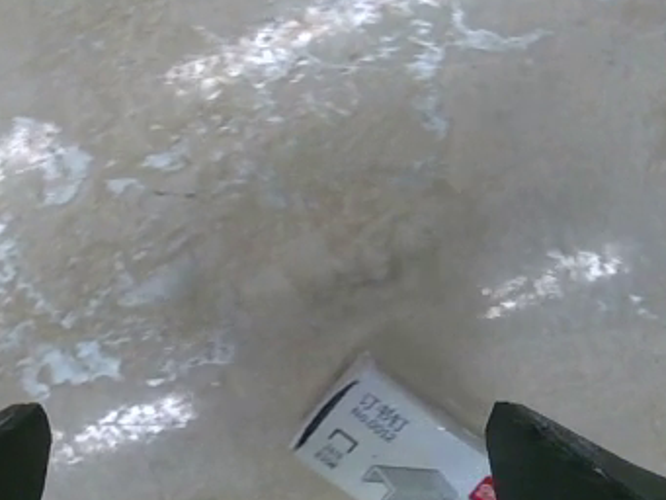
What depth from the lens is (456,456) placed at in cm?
19.5

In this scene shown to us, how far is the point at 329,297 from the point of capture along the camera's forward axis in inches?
8.08

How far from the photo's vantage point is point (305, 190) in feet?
0.658

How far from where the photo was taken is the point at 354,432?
194 mm

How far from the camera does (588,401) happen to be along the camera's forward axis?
8.24 inches

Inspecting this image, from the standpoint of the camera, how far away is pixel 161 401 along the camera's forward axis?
0.210 metres

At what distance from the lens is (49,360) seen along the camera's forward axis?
0.208 metres

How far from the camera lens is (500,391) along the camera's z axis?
209mm

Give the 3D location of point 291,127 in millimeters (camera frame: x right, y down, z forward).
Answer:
(-11, -30, 198)

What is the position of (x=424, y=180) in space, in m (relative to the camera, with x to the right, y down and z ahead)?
(0.023, -0.017, 0.200)

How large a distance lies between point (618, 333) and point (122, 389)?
0.135 m

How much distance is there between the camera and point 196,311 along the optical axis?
0.206 meters

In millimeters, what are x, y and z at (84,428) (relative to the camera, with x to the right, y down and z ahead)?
(-71, 51, 211)

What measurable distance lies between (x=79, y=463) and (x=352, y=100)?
12.7cm

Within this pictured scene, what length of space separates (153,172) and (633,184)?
0.122 metres

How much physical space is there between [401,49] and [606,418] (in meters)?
0.112

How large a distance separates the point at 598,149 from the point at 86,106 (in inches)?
5.09
